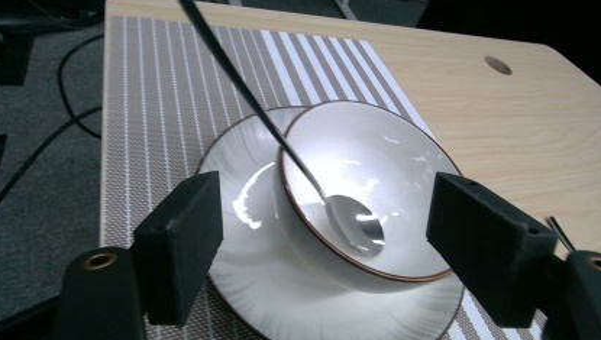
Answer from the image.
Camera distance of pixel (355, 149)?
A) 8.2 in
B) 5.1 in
A)
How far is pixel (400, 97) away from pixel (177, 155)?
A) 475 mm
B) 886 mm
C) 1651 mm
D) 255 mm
D)
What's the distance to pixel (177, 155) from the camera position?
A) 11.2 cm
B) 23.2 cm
B)
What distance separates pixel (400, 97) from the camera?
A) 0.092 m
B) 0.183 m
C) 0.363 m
C)
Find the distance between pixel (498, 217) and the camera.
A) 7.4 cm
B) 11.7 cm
A)
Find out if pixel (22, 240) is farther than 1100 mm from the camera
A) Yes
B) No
B)
